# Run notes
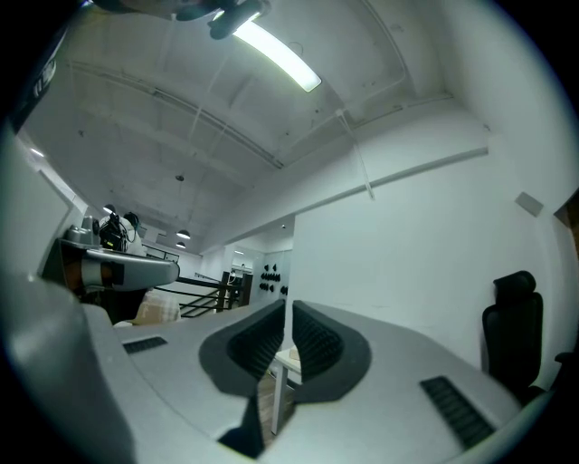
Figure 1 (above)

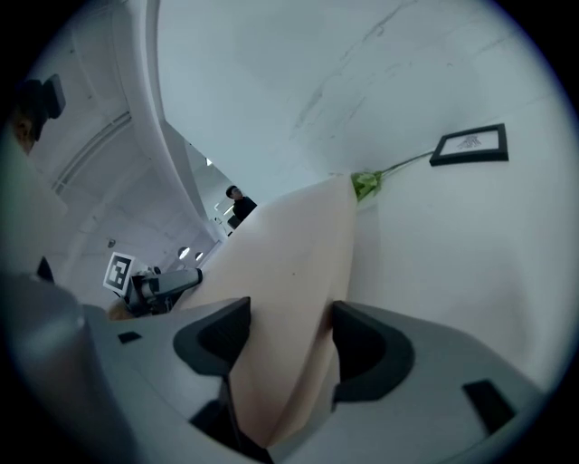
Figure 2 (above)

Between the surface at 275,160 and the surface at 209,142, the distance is 52 centimeters.
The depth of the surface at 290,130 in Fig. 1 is 203 centimeters.
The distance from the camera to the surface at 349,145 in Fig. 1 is 156 centimeters.
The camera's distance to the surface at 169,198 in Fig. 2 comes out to 345 centimeters.
